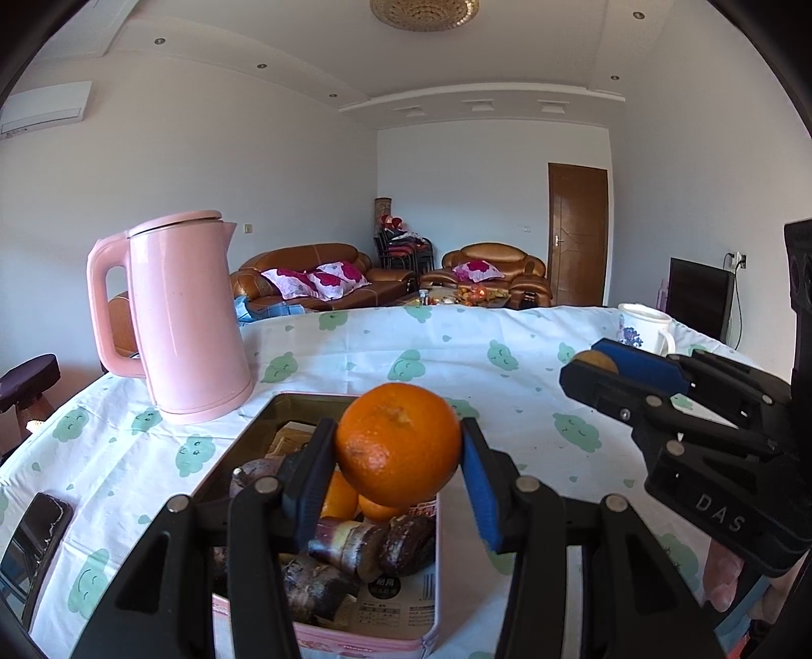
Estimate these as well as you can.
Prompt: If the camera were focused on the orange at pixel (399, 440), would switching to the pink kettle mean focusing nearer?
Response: no

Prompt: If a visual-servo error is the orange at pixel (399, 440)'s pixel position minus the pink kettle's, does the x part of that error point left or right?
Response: right

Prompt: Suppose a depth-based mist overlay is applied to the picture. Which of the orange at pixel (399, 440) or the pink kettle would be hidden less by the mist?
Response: the orange

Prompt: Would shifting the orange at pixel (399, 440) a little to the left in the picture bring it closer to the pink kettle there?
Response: yes

